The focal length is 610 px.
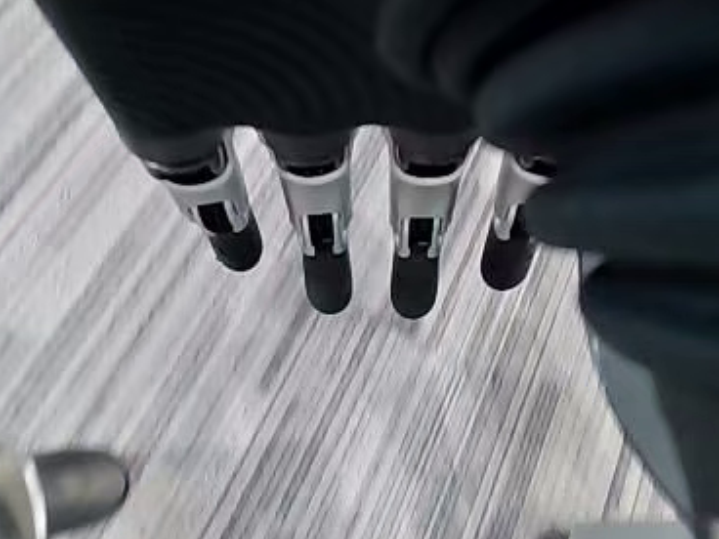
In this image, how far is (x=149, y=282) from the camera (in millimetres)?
517

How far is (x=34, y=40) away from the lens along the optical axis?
557mm

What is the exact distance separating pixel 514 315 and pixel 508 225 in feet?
1.715

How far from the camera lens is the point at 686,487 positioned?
0.225ft

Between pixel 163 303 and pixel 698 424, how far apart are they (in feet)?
1.624

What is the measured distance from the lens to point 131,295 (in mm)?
508

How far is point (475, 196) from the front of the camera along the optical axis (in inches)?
26.21

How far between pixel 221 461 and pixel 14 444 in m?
0.150

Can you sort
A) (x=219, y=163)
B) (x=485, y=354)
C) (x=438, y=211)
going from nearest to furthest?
(x=219, y=163), (x=438, y=211), (x=485, y=354)

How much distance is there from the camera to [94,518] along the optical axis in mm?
437

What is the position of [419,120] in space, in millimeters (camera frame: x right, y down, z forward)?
(8, -19, 85)

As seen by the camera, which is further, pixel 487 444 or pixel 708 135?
pixel 487 444

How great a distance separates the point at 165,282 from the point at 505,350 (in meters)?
0.335

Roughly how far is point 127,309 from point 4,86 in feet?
0.669

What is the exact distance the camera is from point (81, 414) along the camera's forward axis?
46.5cm

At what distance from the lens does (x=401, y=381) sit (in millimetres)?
564

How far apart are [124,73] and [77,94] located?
0.524 m

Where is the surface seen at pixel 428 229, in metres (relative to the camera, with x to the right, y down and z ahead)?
(0.018, -0.010, 0.158)

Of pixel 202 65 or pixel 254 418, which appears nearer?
pixel 202 65

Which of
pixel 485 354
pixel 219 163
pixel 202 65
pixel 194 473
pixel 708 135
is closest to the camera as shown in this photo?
pixel 708 135

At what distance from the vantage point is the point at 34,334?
0.475 metres

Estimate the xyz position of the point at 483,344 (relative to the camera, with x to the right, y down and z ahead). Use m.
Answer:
(0.127, 0.077, 0.609)

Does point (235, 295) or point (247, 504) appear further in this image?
point (235, 295)
